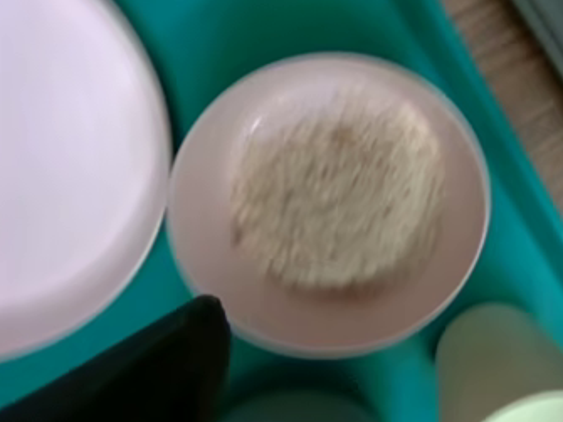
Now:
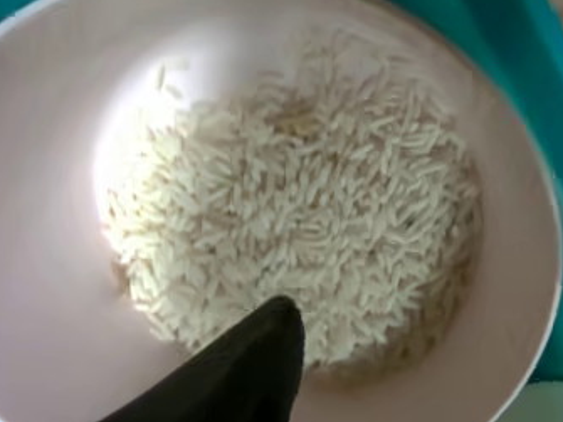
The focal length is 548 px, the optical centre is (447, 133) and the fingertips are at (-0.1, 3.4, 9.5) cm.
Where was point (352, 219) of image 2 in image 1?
[375, 191]
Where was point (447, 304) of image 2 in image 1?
[430, 241]
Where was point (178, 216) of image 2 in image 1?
[276, 192]
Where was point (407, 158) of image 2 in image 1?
[405, 155]
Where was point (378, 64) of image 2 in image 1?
[389, 102]
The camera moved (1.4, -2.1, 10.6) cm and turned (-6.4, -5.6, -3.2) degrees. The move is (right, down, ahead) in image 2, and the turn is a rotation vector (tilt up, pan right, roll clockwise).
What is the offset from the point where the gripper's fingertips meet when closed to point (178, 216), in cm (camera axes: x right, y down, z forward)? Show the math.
Match in image 1: (276, 192)
Lens distortion: small
Corrected for the turn = (276, 192) rotated by (6.4, 5.6, 3.2) degrees = (333, 122)
Disparity in x = 333 − 178 = 155 px
Pixels from centre = 333 − 447 = -114 px
Depth = (focal length × move right − pixels from centre × move ahead) / disparity = (548 × 1.4 − (-114) × 10.6) / 155 = (767.2 − (-1208.4)) / 155 = 1975.6 / 155 = 12.7 cm
Right of the camera = (x − centre x) × depth / focal length = (178 − 447) × 12.7 / 548 = -6.2 cm
Down from the camera = (y − centre y) × depth / focal length = (216 − 133) × 12.7 / 548 = 1.9 cm
From the fingertips = (right, down, depth) − fingertips = (-6.2, 1.9, 12.7) − (-0.1, 3.4, 9.5) = (-6.1, -1.5, 3.2) cm
Is that point where the fingertips would close? no
